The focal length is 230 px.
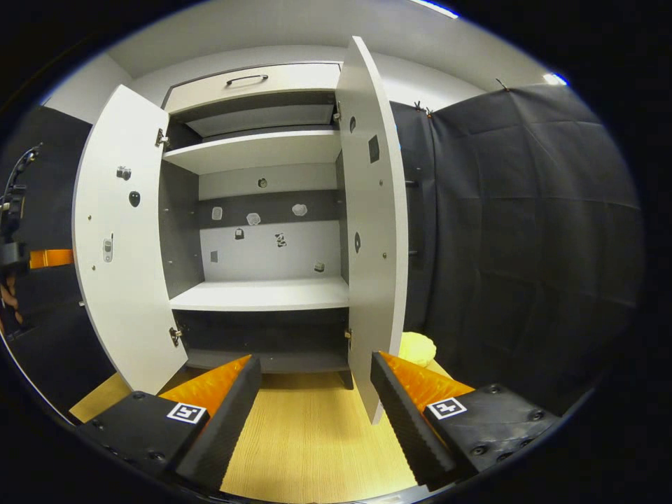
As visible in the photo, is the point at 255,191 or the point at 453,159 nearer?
the point at 255,191

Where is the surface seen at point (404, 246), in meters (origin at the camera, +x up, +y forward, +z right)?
(0.007, 0.235, 0.075)

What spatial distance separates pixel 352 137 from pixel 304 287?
1.464 feet

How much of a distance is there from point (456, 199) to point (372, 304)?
888 mm

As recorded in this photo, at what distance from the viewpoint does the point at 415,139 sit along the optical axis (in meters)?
0.991

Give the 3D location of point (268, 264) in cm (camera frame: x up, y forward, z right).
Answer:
(-4.5, 70.6, -21.9)

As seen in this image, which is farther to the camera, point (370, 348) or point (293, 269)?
point (293, 269)

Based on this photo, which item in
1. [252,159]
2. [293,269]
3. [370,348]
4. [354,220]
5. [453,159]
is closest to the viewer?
[370,348]

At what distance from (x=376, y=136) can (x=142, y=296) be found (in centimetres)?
54.9

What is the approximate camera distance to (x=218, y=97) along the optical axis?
15.70 inches

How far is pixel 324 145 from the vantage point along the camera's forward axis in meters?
0.541

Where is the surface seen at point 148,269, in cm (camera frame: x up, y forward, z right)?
(-4.3, 37.1, -41.7)

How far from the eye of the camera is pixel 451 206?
968 millimetres

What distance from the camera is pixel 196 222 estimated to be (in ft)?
2.070

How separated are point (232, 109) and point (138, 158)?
331 mm

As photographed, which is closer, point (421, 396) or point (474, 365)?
point (421, 396)

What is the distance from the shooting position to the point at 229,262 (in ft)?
2.251

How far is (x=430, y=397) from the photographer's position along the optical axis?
0.259 feet

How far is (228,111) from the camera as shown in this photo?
491 mm

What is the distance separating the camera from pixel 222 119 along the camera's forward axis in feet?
1.738

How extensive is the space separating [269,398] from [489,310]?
936 millimetres

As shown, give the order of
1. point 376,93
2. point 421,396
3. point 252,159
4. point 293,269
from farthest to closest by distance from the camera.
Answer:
point 293,269 > point 252,159 > point 376,93 > point 421,396

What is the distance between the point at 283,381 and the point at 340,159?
753 millimetres
